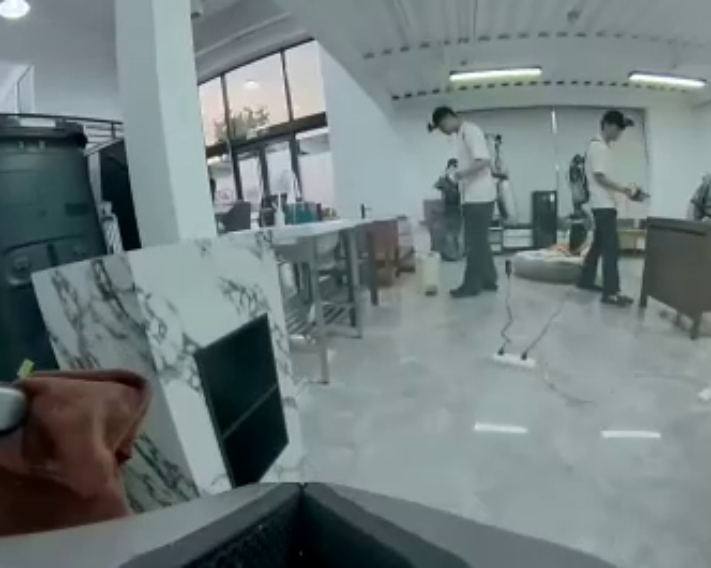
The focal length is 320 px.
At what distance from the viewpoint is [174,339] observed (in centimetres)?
51.7

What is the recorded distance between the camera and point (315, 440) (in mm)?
1148

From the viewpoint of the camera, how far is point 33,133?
73.3 cm

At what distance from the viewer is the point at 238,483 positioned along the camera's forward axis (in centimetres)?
65.4

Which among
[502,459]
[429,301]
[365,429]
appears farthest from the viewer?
[429,301]

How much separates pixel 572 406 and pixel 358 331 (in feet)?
4.571

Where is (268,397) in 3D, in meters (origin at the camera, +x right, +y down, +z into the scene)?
(-0.228, 0.303, 0.804)

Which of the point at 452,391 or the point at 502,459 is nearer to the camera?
the point at 502,459

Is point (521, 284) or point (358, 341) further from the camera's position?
point (521, 284)

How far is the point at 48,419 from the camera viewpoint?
0.135 m

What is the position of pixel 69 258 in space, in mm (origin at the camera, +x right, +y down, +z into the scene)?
(-1003, -123, 888)

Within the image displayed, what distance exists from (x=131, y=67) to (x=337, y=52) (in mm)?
2973

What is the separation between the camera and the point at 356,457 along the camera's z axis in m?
1.048

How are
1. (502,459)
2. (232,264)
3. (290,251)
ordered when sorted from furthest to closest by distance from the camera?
(290,251) → (502,459) → (232,264)

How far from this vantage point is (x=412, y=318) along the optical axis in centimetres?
254.0

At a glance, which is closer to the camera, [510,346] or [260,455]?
[260,455]

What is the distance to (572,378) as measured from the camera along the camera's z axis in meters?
1.453

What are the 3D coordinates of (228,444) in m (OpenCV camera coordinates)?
(-0.282, 0.363, 0.635)

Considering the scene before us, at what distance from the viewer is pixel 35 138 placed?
75.5 centimetres

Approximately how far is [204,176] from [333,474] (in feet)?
3.998

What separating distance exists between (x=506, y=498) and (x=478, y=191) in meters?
2.457

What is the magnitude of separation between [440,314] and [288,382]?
1914 millimetres

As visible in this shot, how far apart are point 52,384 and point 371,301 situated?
294.9 centimetres
